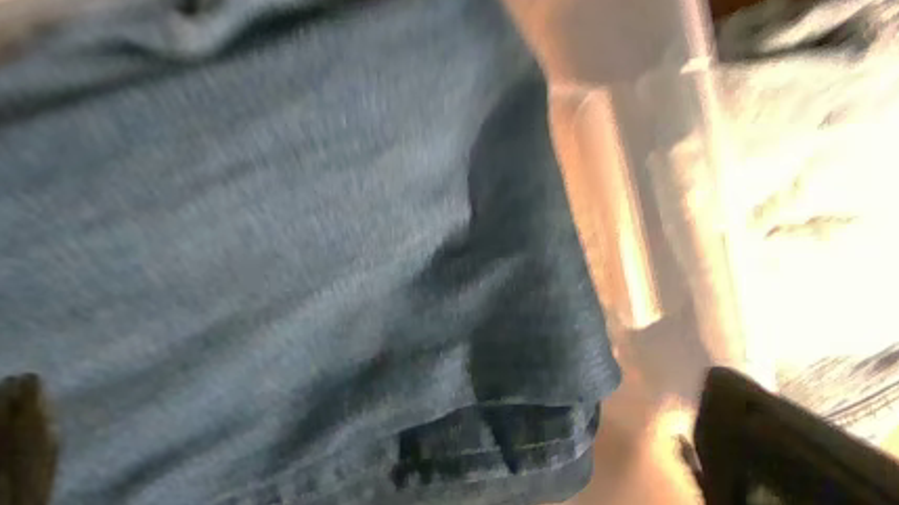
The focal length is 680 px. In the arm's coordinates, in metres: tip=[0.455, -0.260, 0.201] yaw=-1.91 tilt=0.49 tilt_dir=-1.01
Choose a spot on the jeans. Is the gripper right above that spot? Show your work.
Jeans: pixel (216, 218)
Spot straight below the gripper: (246, 236)
Error right in the image ≈ -0.010 m
Error up in the image ≈ 0.006 m
Image right, in the arm's axes = (cos(yaw), sin(yaw)) = (cos(-1.91), sin(-1.91)) = (-0.333, -0.943)
Image up, in the arm's axes = (-sin(yaw), cos(yaw)) = (0.943, -0.333)
Move = error right × image right + error up × image up = -0.010 × (-0.333, -0.943) + 0.006 × (0.943, -0.333) = (0.009, 0.007) m
Goal = tip + move = (0.455, -0.260) + (0.009, 0.007) = (0.464, -0.253) m
Length of the move = √(0.009² + 0.007²) = 0.011 m
Lined up (within 0.02 m)? 0.011 < 0.02, so yes
